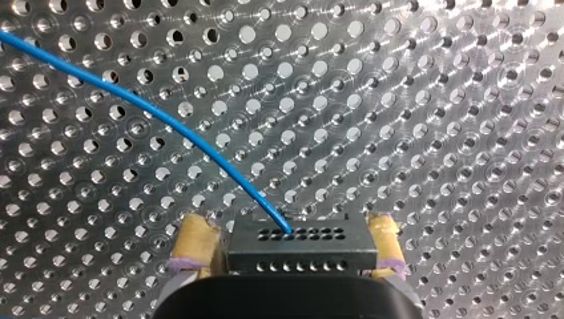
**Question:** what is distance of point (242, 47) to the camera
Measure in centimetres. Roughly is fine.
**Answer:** About 24 centimetres from the camera.

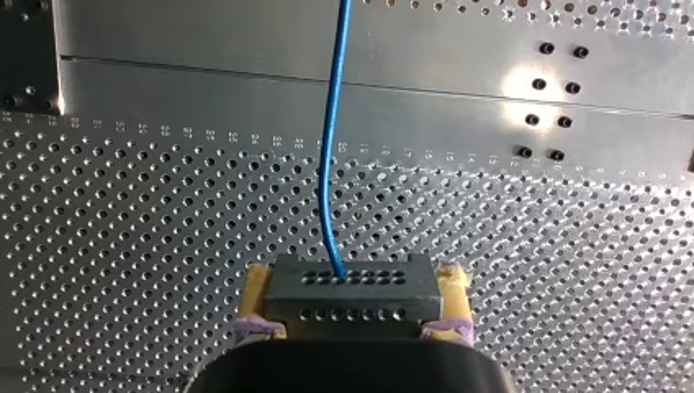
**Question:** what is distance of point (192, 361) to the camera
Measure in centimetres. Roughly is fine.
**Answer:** About 52 centimetres from the camera.

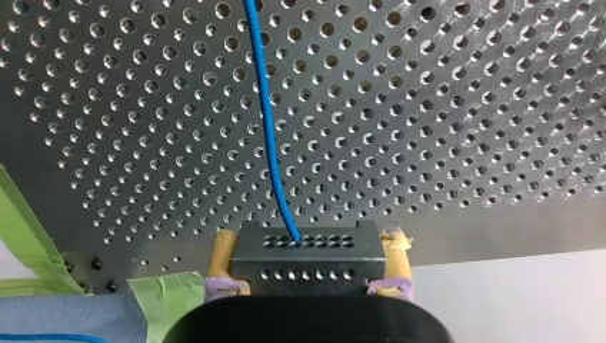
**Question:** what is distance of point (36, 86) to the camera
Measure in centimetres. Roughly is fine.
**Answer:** About 29 centimetres from the camera.

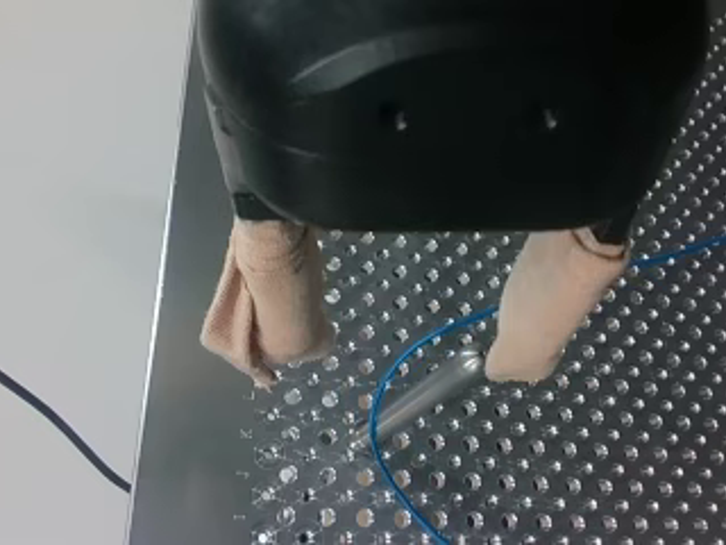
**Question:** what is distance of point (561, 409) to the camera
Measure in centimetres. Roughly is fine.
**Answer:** About 40 centimetres from the camera.

